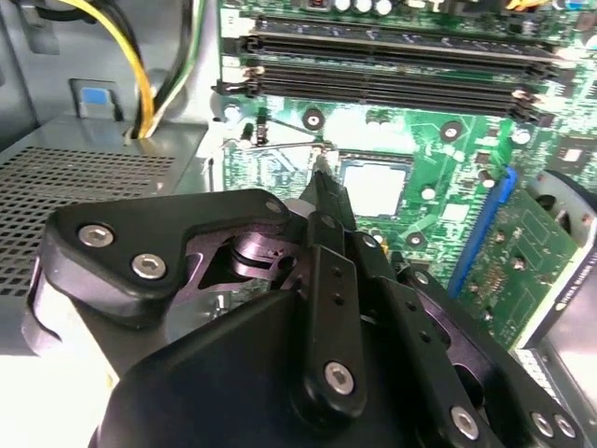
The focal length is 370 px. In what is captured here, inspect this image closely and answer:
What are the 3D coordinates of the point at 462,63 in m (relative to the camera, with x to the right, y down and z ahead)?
(0.079, -0.075, 0.175)

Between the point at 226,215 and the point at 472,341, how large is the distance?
0.076 metres

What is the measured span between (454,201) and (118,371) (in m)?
0.211

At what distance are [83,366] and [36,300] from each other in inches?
0.73

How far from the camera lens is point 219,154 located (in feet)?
0.717

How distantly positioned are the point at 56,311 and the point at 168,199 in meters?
0.035

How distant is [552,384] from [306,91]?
10.87 inches

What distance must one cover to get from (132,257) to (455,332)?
8.8cm

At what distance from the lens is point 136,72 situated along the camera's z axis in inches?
6.03

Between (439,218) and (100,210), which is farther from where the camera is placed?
(439,218)

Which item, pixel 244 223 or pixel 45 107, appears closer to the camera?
pixel 244 223

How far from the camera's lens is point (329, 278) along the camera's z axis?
9.1cm

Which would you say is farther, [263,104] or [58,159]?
[263,104]

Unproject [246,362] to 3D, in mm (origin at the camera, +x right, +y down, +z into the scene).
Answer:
(-9, 26, 68)

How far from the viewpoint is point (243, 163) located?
21.5 cm

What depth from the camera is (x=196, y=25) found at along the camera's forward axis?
169mm

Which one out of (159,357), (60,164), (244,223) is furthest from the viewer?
(60,164)

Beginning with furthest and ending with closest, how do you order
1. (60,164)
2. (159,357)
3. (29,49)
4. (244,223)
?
(29,49) > (60,164) > (244,223) > (159,357)

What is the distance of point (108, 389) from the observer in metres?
0.063

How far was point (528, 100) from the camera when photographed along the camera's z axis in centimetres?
17.9

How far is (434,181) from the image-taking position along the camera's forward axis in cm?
21.9

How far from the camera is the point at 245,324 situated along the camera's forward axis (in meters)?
0.076

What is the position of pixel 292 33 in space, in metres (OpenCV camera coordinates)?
(-0.002, -0.077, 0.151)
